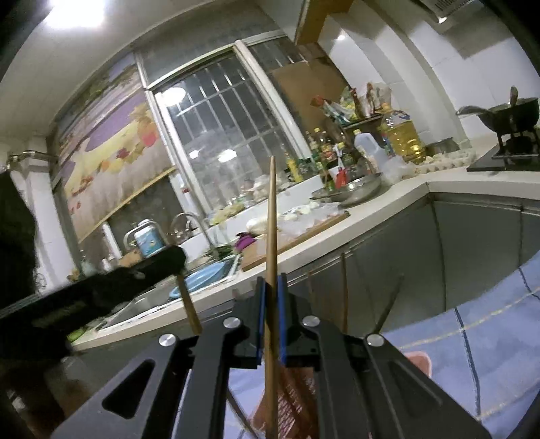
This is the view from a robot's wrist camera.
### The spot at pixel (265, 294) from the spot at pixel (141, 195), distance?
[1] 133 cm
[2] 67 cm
1

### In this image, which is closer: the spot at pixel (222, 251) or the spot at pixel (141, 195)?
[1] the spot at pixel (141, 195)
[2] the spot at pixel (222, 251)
2

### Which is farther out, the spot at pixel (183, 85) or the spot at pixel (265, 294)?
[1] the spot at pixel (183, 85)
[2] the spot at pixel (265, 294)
1

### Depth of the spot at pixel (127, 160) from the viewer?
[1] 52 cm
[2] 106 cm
2

